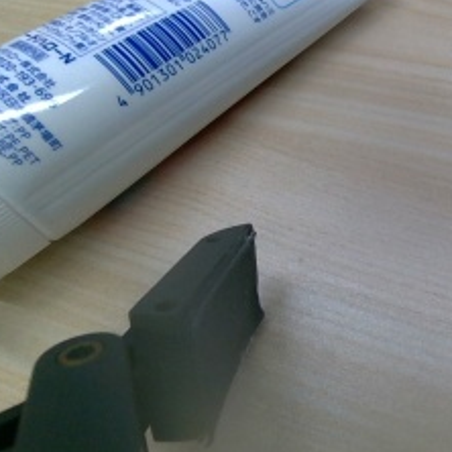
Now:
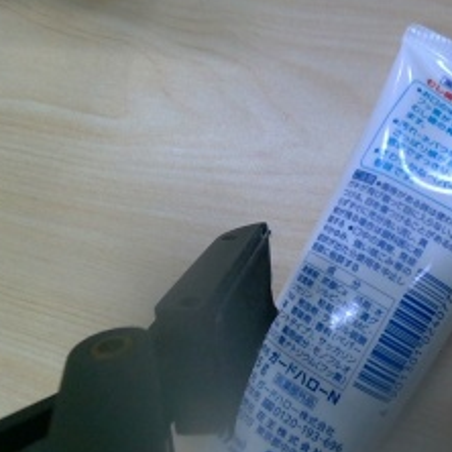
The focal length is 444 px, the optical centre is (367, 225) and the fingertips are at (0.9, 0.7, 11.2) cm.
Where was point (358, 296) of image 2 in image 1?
[131, 4]
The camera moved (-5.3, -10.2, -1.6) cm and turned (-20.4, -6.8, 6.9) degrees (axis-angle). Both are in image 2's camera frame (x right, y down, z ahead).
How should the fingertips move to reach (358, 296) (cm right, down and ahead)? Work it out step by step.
Match in image 1: (131, 4)
Lens distortion: small
Corrected for the turn = (131, 4) rotated by (20.4, 6.8, -6.9) degrees = (102, -183)
Shift in y = -183 - 296 = -479 px
Pixels from centre = -183 - 225 = -408 px
Depth = (focal length × move down - pixels from centre × move ahead) / shift = (444 × (-10.2) - (-408) × (-1.6)) / (-479) = (-4528.8 - 652.8) / (-479) = -5181.6 / (-479) = 10.8 cm
Right of the camera = (x - centre x) × depth / focal length = (358 - 367) × 10.8 / 444 = -0.2 cm
Down from the camera = (y - centre y) × depth / focal length = (296 - 225) × 10.8 / 444 = 1.7 cm
From the fingertips = (right, down, depth) - fingertips = (-0.2, 1.7, 10.8) - (0.9, 0.7, 11.2) = (-1.1, 1.0, -0.4) cm
Would the fingertips close on that exact spot? yes
